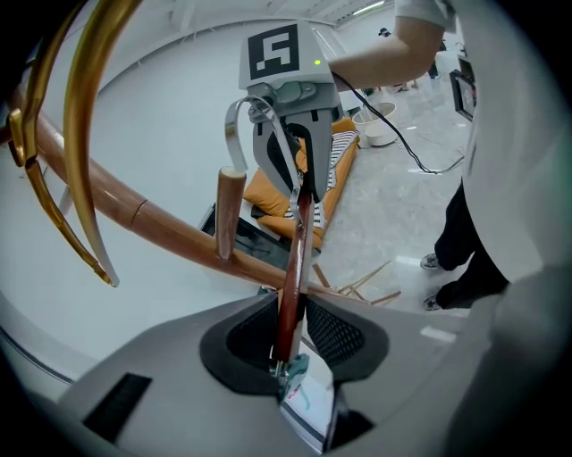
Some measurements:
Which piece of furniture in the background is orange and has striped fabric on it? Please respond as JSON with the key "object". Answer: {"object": "sofa"}
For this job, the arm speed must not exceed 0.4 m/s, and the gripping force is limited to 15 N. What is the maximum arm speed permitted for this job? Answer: The maximum permitted arm speed is 0.4 m/s.
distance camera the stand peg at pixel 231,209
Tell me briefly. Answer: About 8.4 cm from the camera.
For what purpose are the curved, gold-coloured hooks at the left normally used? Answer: Hanging clothes or other items.
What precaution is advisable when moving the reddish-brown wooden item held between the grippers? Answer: Keep a firm, steady grip.
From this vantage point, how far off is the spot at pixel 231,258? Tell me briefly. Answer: I'd say 13.2 cm.
